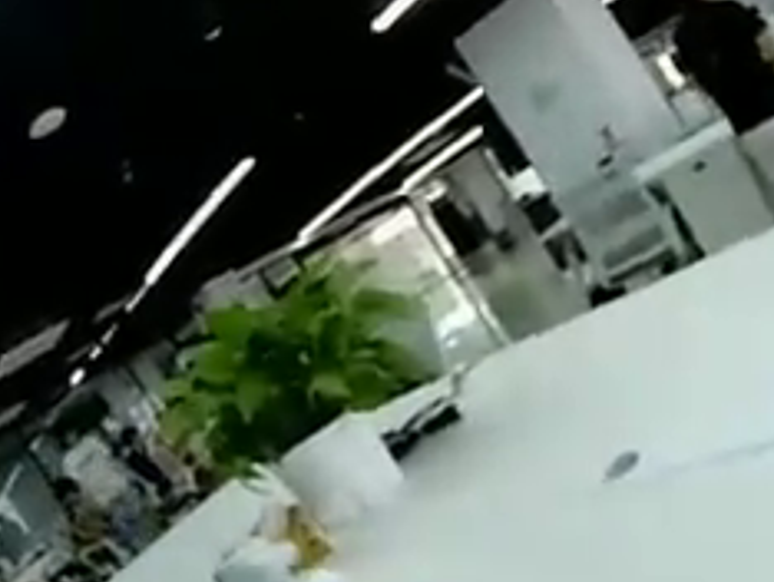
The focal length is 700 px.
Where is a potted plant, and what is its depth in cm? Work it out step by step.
Location: (289, 372)
Edges: (272, 463), (362, 275)
Size in the image = √((362 - 272)² + (463 - 275)²) = 208 px
Real size ≈ 27.2 cm
Depth = focal length · real size / size in the image = 700 · 27.2 / 208 = 91.5 cm
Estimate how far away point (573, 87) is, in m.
5.144
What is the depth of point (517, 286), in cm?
543.1
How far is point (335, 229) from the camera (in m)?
5.518
